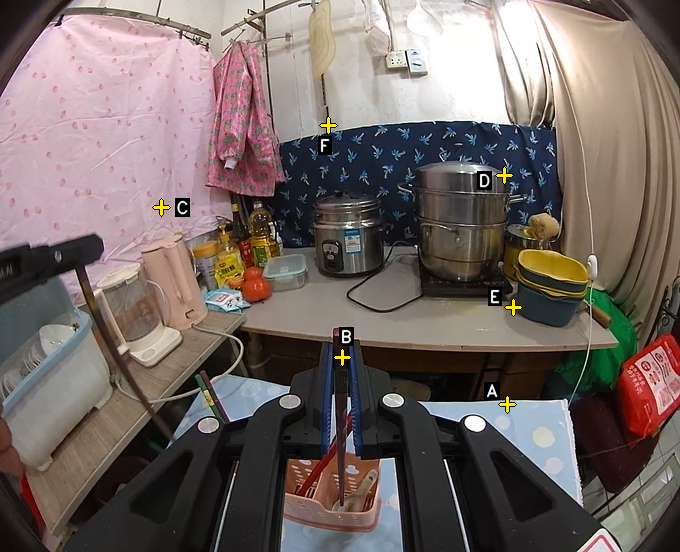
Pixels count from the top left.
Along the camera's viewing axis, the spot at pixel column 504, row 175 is twenty-two inches out.
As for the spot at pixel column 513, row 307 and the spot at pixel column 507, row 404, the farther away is the spot at pixel column 513, row 307.
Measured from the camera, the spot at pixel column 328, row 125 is forty-one inches away.
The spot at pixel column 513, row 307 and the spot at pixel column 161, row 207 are forty-seven inches apart.
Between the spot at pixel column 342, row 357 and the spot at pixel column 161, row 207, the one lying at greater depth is the spot at pixel column 161, row 207.
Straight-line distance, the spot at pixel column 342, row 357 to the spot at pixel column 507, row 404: eighteen inches.
